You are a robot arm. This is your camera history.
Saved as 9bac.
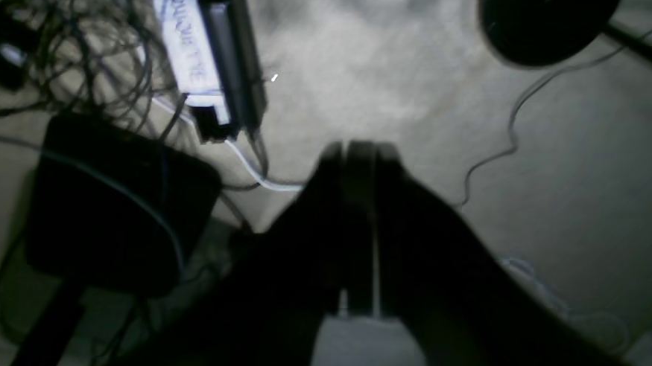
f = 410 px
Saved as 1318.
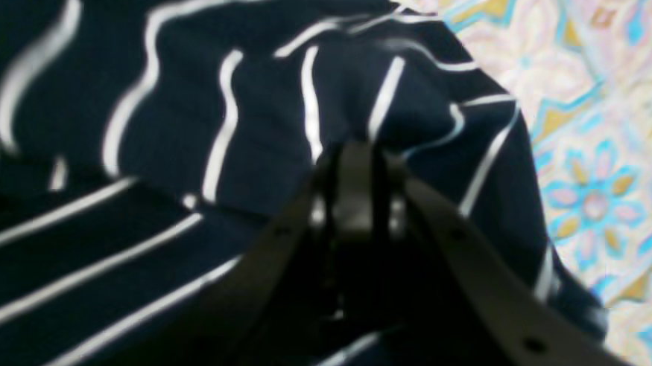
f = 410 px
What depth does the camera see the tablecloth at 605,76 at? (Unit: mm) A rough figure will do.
222mm
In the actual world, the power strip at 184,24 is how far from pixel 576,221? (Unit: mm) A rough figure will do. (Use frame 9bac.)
895mm
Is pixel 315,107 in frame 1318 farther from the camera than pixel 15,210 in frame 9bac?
nope
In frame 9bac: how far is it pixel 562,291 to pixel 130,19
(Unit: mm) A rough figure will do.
1142mm
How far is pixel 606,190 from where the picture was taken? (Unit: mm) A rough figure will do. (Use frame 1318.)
219mm
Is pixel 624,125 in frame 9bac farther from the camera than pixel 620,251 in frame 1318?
yep
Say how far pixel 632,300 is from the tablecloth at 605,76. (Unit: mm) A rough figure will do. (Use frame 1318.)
132mm
